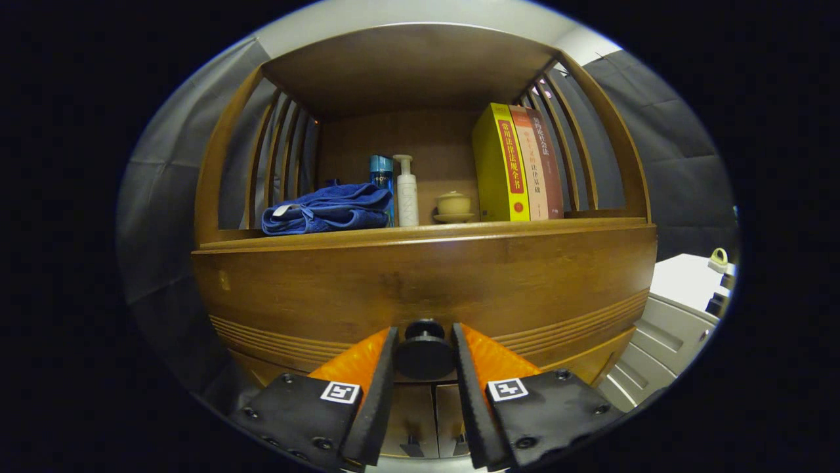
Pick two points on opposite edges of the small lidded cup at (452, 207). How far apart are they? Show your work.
Actual span ≈ 7.6 cm
Opposite edges: (435, 207), (471, 207)
Span in the image = 471 − 435 = 36 px
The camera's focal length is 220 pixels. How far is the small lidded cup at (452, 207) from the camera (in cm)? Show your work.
Distance from the camera = focal length × actual span ÷ span in the image = 220 × 7.6 ÷ 36 = 46.4 cm
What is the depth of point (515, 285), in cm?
15.5
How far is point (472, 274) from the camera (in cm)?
15.3
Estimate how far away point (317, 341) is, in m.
0.15
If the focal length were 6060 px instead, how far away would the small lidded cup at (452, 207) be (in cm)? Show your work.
Distance from the camera = focal length × actual span ÷ span in the image = 6060 × 7.6 ÷ 36 = 1279.3 cm
